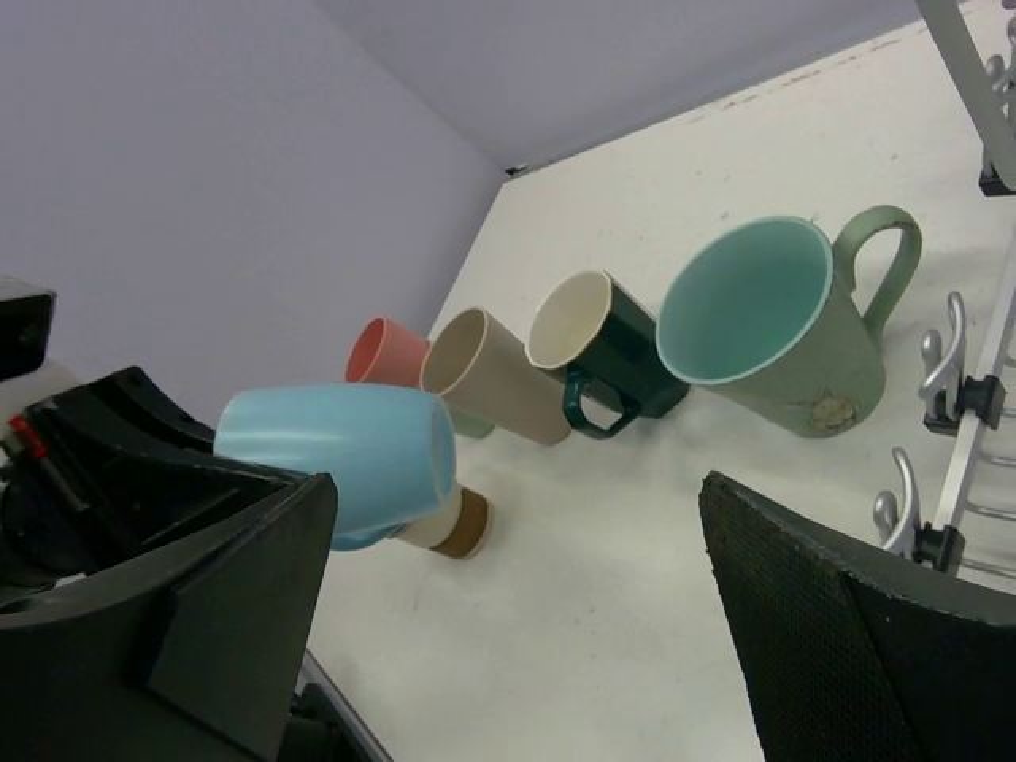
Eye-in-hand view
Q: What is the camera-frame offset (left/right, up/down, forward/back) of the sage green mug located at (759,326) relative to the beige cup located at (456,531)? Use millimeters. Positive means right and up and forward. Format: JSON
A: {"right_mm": 211, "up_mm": 168, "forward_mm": -163}
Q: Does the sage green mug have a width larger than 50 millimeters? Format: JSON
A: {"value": true}
